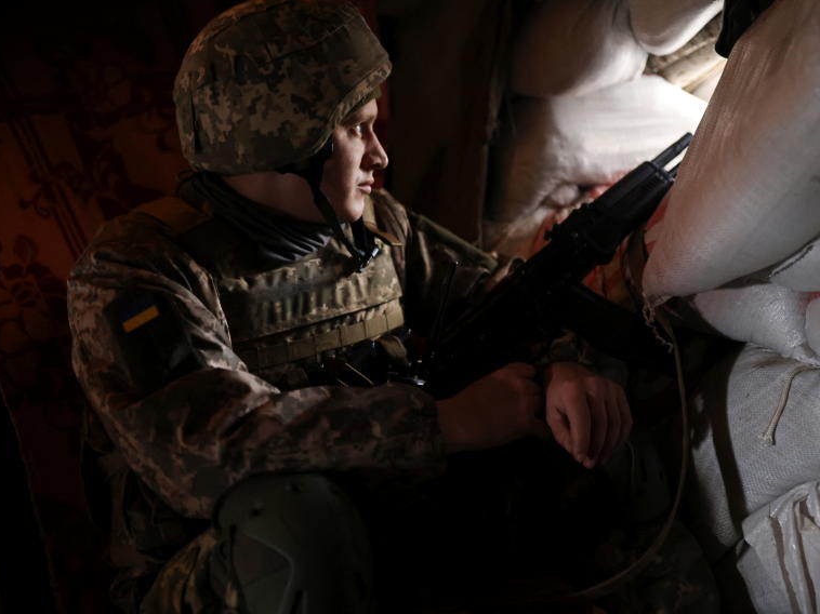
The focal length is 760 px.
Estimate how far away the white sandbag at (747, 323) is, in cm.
93.6
